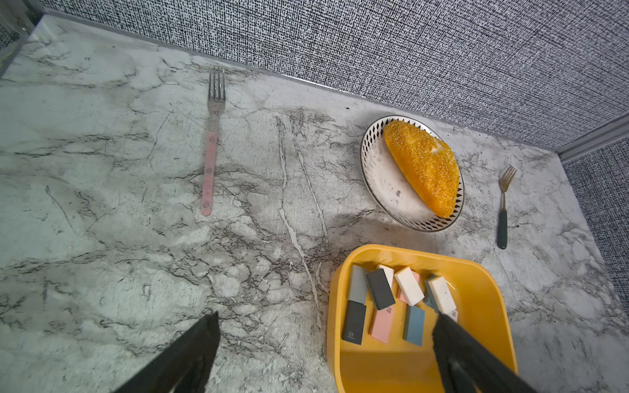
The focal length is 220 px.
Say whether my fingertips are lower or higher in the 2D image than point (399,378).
higher

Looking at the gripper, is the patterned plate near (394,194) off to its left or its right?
right

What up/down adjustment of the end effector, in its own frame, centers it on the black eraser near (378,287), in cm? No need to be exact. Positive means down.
+13

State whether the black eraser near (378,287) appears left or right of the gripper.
right

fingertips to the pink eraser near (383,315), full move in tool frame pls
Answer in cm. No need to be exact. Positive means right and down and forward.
(+8, +17, +13)

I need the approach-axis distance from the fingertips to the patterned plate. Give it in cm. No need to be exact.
27

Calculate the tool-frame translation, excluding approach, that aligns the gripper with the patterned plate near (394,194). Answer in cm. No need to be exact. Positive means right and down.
(+12, +7)

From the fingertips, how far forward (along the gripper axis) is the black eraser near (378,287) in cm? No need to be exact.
14

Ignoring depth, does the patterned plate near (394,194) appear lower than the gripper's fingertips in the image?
no

